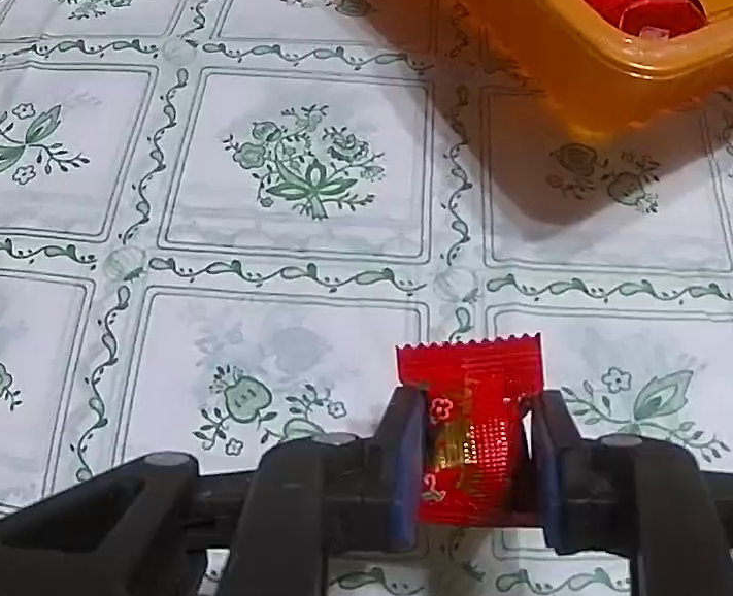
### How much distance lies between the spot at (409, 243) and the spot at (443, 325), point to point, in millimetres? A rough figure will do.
29 mm

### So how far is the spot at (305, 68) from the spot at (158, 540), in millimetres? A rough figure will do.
I get 219 mm.

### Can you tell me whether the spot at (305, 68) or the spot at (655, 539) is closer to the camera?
The spot at (655, 539) is closer.

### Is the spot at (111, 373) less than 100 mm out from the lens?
no

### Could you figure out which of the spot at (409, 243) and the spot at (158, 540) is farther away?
I think the spot at (409, 243).

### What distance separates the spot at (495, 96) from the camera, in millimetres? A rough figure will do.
The camera is 266 mm from the spot at (495, 96).

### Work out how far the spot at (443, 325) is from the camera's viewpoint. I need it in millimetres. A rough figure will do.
Depth: 222 mm.

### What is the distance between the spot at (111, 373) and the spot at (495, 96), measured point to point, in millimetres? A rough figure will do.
Just about 161 mm.

